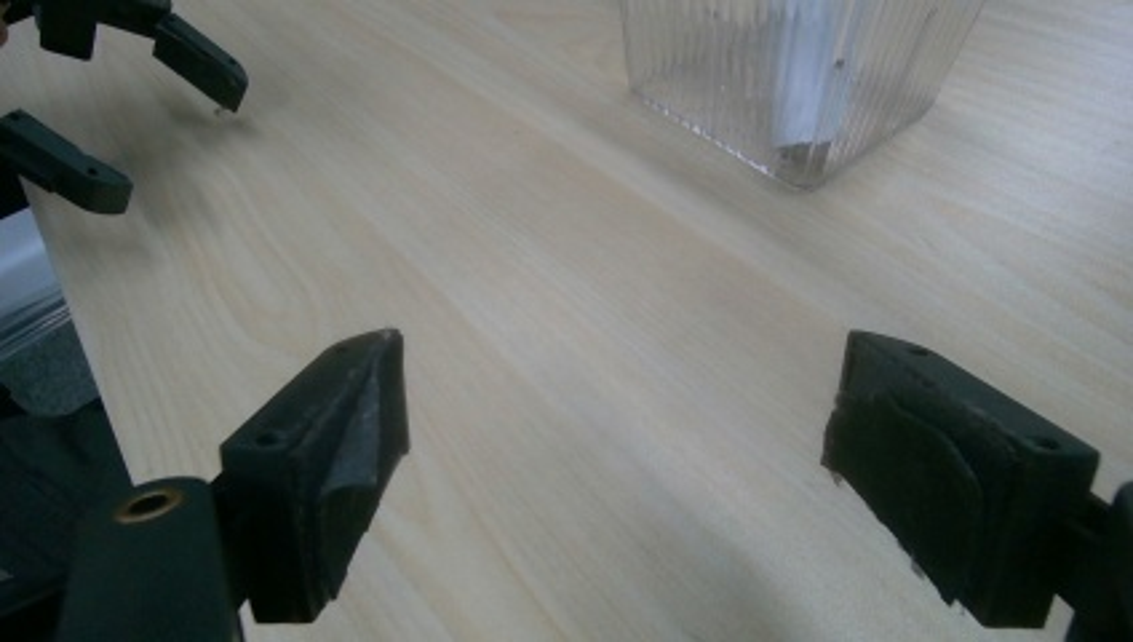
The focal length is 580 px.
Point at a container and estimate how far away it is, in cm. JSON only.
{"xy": [797, 78], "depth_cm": 17.9}
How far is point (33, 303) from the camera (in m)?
1.212
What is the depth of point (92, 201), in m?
0.219
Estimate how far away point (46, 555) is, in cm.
25.0
